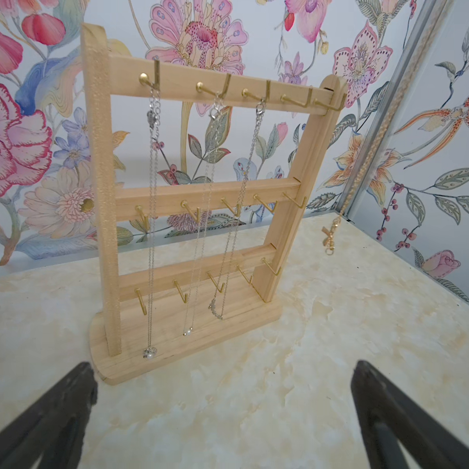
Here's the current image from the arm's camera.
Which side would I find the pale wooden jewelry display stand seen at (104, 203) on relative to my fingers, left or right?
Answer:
left
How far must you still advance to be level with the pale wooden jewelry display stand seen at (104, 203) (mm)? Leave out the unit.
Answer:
117
